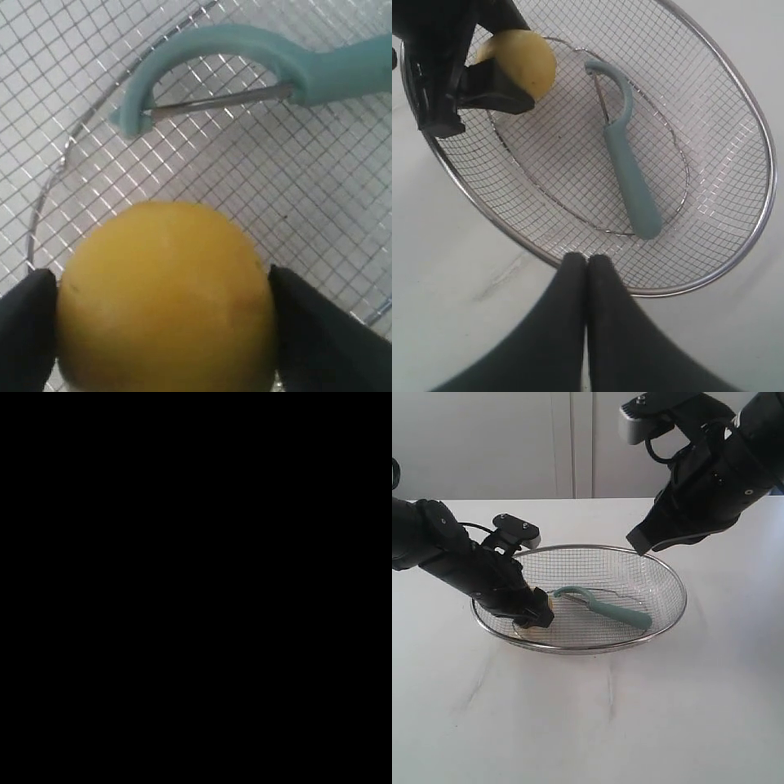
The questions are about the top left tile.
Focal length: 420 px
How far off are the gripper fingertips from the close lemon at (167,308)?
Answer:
The gap is 0.030 m.
